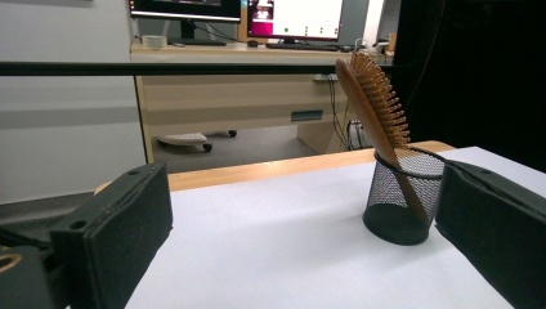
In this image, the depth of the hairbrush at pixel x=374, y=102 is roughly 0.284 m.
By my estimate, the point at x=310, y=111 is 1.678 m from the camera.
The z-distance from the camera to the point at x=120, y=67 is 0.959 m.
The scene depth at the point at x=68, y=110 is 1.188 m.
